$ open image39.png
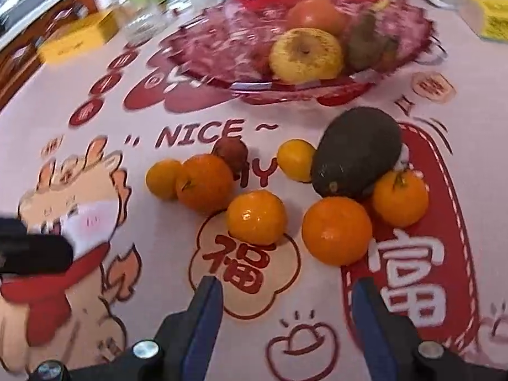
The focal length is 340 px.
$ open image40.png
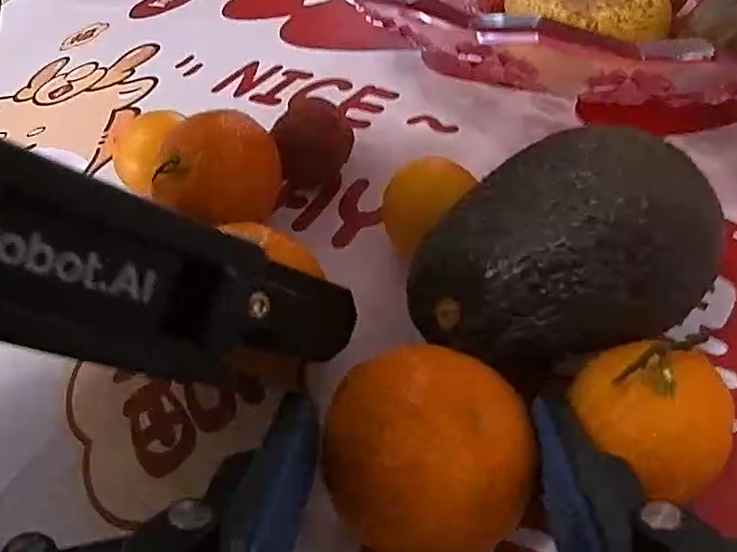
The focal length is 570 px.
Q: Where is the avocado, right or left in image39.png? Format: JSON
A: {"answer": "right"}
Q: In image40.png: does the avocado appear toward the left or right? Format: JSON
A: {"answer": "right"}
